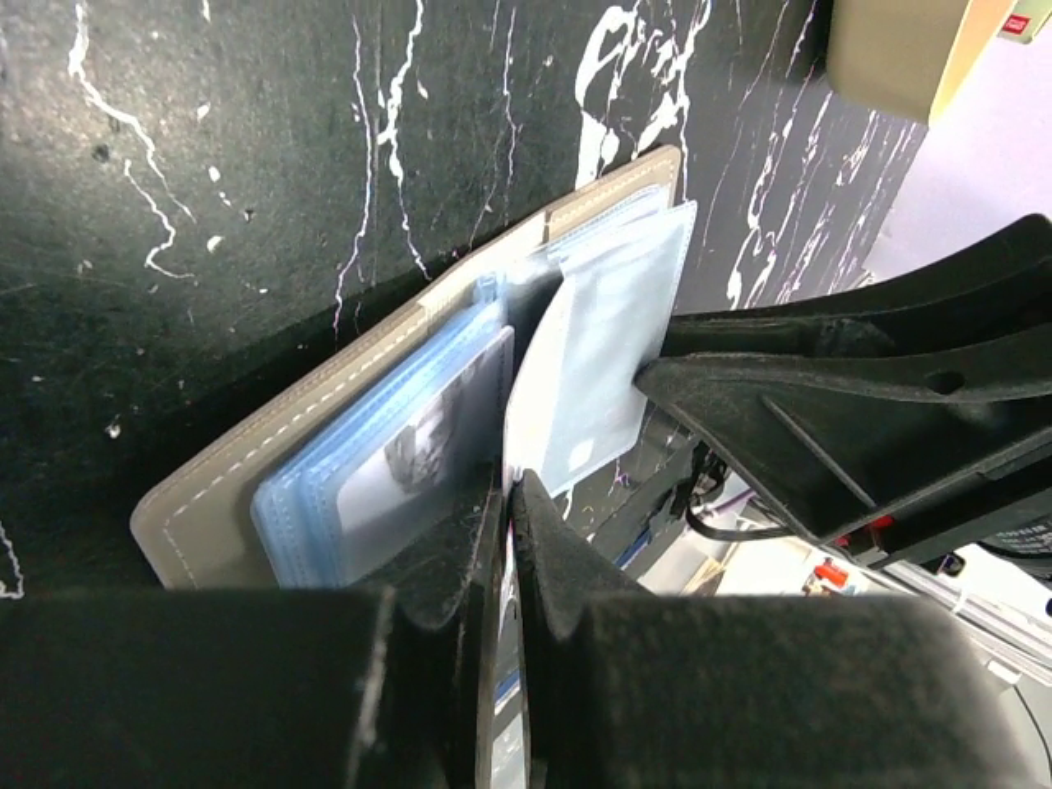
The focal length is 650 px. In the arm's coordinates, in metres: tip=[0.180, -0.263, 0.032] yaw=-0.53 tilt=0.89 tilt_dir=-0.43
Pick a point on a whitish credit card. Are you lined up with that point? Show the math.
Whitish credit card: at (533, 387)
Where the gripper would land, going straight down: (445, 440)
Error right in the picture ≈ 0.017 m
Error up in the picture ≈ 0.014 m
Picture right, in the arm's axes = (cos(yaw), sin(yaw)) = (cos(-0.53), sin(-0.53)) = (0.863, -0.506)
Picture up, in the arm's axes = (-sin(yaw), cos(yaw)) = (0.506, 0.863)
Move = error right · picture right + error up · picture up = 0.017 · (0.863, -0.506) + 0.014 · (0.506, 0.863) = (0.022, 0.003) m
New position = tip + move = (0.180, -0.263) + (0.022, 0.003) = (0.202, -0.260) m
Length of the move = √(0.022² + 0.003²) = 0.022 m
Lined up (within 0.02 m)? 0.022 ≥ 0.02, so no
